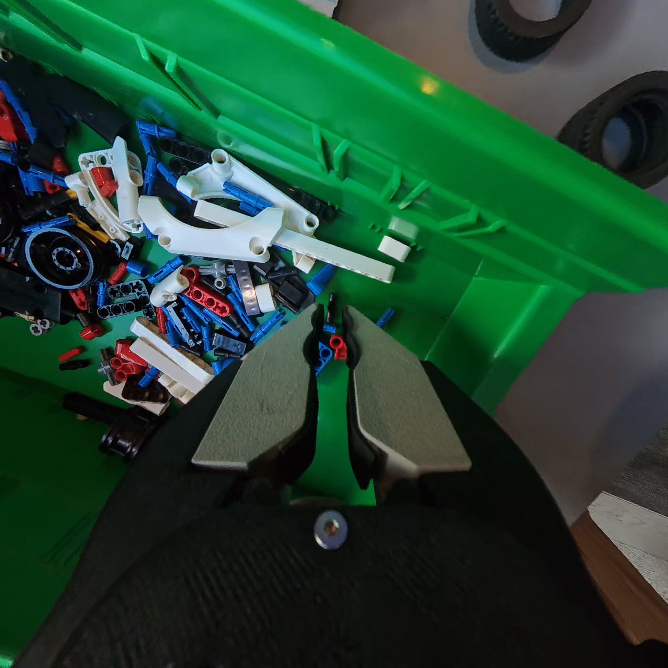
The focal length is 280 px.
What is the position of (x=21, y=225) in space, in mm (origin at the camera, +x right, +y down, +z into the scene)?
(-164, -57, 147)

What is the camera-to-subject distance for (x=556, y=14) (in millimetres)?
120

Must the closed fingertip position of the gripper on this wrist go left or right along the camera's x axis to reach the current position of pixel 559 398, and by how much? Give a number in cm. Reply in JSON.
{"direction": "right", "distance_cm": 13.8}

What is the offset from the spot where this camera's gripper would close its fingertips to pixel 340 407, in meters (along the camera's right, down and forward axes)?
(0.005, 0.062, 0.025)

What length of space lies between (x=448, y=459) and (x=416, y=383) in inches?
0.98

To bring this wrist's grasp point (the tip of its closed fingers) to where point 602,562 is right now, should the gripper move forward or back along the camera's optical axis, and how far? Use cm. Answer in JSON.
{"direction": "forward", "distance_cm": 28.4}

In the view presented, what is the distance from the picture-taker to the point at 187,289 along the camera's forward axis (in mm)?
153

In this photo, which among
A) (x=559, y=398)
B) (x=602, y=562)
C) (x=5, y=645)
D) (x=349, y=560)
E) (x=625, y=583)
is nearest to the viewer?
(x=349, y=560)

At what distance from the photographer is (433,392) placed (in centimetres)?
8.3

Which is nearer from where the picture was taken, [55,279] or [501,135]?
[501,135]

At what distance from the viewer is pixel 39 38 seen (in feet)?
0.30

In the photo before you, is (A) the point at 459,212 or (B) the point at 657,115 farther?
(B) the point at 657,115

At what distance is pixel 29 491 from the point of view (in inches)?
5.55

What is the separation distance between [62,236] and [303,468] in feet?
0.56

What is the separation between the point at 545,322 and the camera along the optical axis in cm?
10.8

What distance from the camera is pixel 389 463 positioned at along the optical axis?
6.7cm

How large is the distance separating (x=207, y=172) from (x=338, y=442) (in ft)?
0.55

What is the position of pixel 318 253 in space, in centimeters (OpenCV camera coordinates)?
(-0.8, -4.0, 14.0)

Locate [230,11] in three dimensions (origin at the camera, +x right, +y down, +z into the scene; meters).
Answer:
(-0.017, -0.054, 0.047)

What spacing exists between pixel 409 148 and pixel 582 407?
0.20 meters

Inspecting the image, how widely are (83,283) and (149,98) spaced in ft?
0.32

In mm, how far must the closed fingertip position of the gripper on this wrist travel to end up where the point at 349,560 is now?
118

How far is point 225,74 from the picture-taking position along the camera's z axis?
0.07 meters

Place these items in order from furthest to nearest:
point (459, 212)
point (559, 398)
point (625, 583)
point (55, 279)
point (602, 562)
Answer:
1. point (602, 562)
2. point (625, 583)
3. point (559, 398)
4. point (55, 279)
5. point (459, 212)

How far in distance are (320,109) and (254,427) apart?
0.251ft

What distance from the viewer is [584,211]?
55mm

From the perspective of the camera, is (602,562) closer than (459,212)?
No
